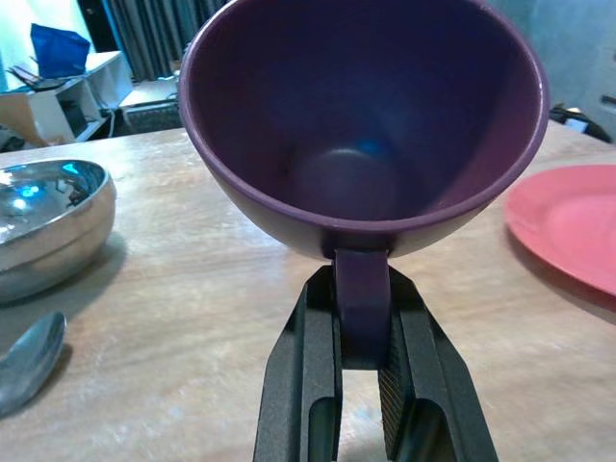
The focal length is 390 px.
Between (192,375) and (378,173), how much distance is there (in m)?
0.159

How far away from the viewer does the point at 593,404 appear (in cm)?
18.3

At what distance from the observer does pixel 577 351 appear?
0.680 feet

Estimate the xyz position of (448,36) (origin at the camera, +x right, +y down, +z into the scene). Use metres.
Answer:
(0.040, -0.055, 0.113)

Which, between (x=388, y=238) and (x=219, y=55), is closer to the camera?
(x=388, y=238)

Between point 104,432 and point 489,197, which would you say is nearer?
point 489,197

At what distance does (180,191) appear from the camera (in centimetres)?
43.0

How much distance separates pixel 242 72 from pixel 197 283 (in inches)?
8.28

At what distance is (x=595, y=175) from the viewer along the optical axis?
341mm

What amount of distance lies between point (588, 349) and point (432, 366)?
7.57 inches

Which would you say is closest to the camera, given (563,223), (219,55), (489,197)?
(489,197)

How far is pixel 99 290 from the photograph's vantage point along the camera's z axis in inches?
11.71

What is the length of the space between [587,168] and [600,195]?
0.040 metres

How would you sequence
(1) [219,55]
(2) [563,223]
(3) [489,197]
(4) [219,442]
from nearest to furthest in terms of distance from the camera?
(3) [489,197] < (1) [219,55] < (4) [219,442] < (2) [563,223]

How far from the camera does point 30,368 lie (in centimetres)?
22.2

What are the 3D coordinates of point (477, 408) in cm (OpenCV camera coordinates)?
(2.8, 3.1, 6.6)

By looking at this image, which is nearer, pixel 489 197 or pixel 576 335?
pixel 489 197

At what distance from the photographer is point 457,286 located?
0.853 ft

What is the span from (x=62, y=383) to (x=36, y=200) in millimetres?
182

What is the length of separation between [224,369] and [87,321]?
11.5 cm

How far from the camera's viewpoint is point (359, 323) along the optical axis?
0.078 m

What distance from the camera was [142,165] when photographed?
1.674 ft

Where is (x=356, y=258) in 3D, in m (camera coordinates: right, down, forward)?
(0.010, 0.007, 0.079)
